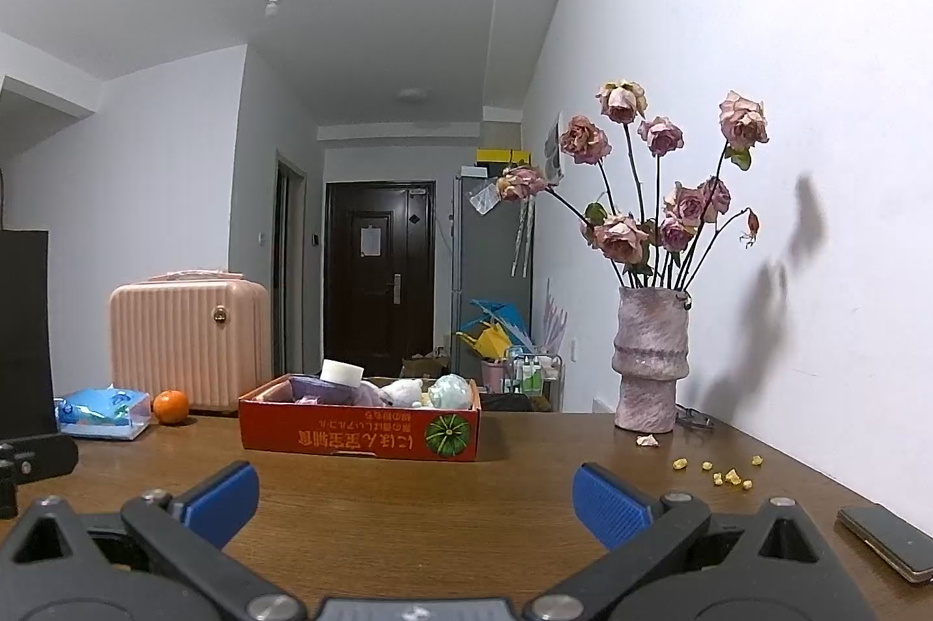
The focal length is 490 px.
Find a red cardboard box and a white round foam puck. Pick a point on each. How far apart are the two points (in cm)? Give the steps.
Red cardboard box: at (273, 424), depth ~ 63.4 cm
White round foam puck: at (335, 371), depth ~ 69.2 cm
Offset in the image plane ~ 10.4 cm
Depth offset = 69.2 - 63.4 = 5.8 cm
Distance = sqrt(offset in the image plane**2 + depth offset**2) = sqrt(10.4**2 + 5.8**2) = 11.9 cm
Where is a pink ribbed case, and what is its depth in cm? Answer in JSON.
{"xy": [193, 332], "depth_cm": 78.6}
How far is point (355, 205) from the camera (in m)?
5.061
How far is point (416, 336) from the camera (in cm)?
521.0
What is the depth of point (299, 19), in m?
2.510
